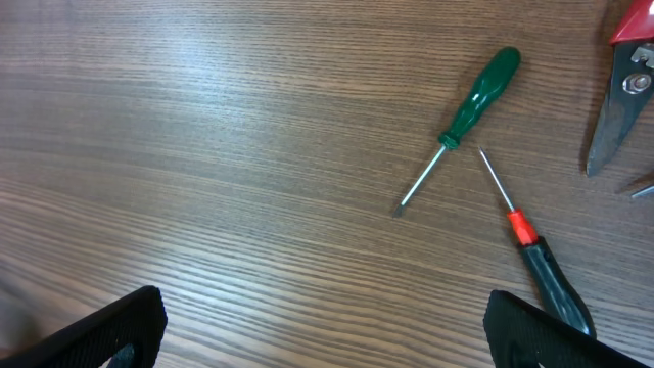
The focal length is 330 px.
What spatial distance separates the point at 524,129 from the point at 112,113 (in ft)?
1.16

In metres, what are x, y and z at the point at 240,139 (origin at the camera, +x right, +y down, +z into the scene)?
(-0.071, -0.037, 0.284)

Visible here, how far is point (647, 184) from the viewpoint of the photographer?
211 millimetres

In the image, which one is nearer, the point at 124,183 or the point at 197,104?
the point at 197,104

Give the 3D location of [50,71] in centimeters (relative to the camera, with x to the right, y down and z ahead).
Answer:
(-27.6, -11.3, 33.2)

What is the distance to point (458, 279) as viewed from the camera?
0.25 meters

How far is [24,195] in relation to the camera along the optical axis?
0.36 meters

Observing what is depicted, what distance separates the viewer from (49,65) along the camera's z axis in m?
0.33

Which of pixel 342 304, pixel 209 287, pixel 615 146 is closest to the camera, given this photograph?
pixel 615 146

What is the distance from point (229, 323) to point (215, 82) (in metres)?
0.22

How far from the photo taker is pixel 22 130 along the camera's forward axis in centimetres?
35.1

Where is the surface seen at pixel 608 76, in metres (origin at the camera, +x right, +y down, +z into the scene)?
(0.182, -0.068, 0.210)

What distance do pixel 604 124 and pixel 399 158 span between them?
0.13 metres

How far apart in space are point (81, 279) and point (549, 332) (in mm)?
426

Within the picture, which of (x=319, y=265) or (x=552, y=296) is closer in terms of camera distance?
(x=552, y=296)

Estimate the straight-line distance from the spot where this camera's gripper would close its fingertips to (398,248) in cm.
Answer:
17.5

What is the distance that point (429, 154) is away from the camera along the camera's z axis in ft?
0.80

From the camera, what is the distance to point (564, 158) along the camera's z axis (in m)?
0.22

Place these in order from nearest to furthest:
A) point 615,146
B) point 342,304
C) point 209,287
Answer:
point 615,146 < point 342,304 < point 209,287

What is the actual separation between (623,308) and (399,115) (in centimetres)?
20.1

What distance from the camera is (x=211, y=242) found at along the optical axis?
30.4 cm

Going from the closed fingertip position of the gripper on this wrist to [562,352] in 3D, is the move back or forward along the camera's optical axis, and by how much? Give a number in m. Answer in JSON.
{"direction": "back", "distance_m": 0.030}

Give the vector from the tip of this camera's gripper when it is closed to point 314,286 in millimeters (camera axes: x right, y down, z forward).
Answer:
(-8, 53, 187)

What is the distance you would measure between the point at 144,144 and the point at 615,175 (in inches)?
14.74

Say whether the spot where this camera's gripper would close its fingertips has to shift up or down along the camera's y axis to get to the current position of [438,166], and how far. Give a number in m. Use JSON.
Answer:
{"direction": "up", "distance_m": 0.047}

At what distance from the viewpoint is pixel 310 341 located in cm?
28.8

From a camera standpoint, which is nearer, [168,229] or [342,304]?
[342,304]
